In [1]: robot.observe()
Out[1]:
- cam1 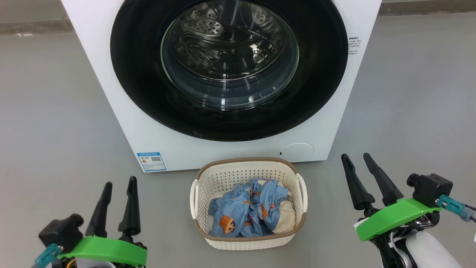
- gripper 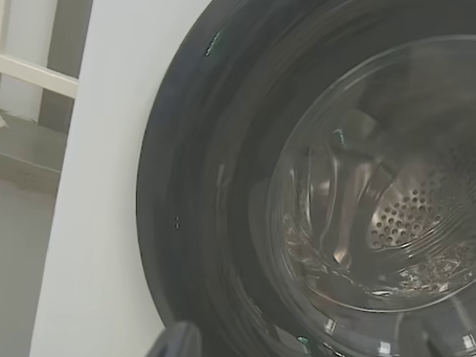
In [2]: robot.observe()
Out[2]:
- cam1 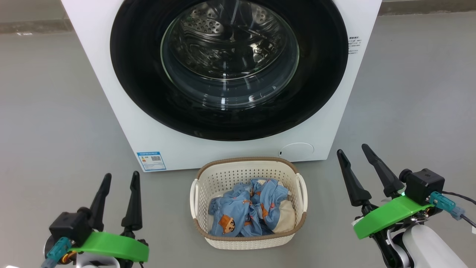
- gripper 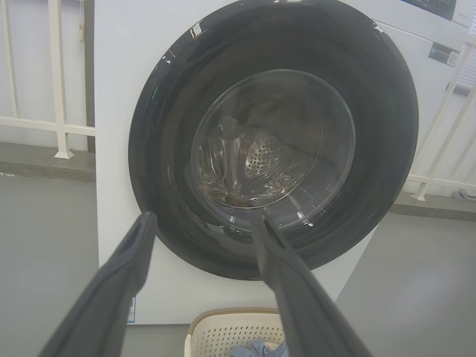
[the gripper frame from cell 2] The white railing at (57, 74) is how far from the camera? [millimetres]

About 1046 mm.

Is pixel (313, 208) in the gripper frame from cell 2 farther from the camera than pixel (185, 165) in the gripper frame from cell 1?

Yes.

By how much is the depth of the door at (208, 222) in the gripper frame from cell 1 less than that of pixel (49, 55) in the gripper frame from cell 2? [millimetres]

635 mm.

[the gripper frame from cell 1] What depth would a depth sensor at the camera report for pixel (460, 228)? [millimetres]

About 470 mm.

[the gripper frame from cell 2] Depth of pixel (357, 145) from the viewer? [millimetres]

About 457 mm.

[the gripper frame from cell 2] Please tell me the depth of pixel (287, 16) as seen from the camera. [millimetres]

About 332 mm.

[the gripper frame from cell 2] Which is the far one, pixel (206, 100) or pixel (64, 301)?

Pixel (64, 301).

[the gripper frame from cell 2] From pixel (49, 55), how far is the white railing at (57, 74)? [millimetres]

About 99 mm.

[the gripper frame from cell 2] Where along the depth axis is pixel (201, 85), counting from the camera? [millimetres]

About 358 mm.

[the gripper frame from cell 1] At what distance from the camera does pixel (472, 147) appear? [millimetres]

About 439 mm.

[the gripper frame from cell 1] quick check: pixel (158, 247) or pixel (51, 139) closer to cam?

Pixel (158, 247).

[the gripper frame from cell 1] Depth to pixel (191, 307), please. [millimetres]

About 423 mm.

